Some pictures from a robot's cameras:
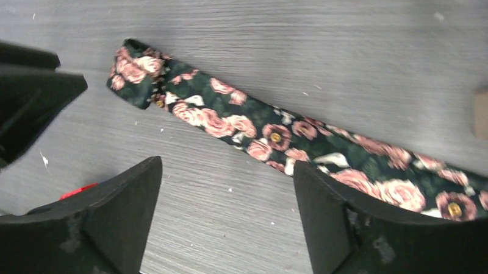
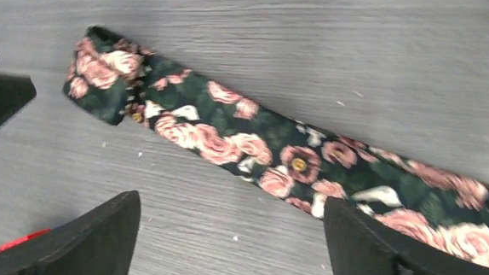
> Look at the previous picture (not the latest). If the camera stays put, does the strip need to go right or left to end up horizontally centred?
Left
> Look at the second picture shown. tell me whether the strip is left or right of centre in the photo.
Right
